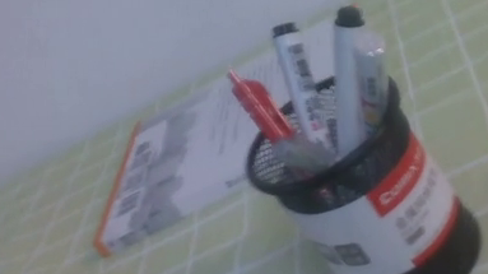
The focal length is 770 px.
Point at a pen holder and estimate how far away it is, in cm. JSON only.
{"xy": [393, 231], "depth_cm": 37.4}
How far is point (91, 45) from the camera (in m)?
0.82
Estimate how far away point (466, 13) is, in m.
0.62
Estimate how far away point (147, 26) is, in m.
0.81
